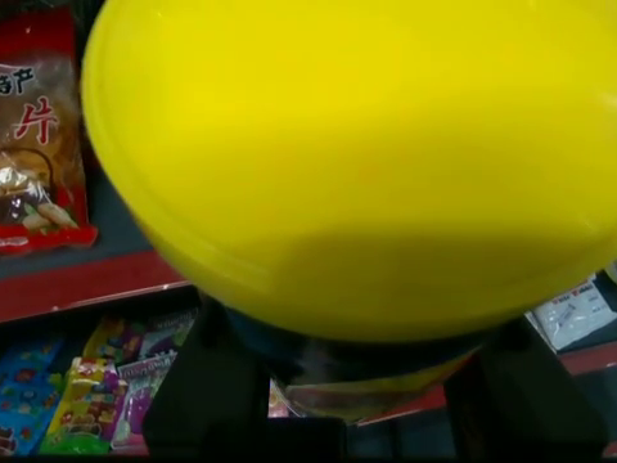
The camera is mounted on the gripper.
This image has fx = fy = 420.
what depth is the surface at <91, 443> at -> That's 67.8 centimetres.
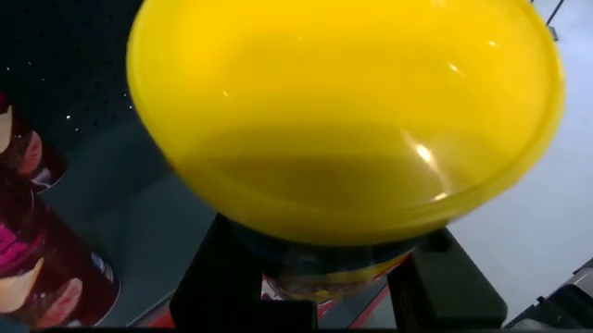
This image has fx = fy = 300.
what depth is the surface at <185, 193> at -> That's 34.6 centimetres.
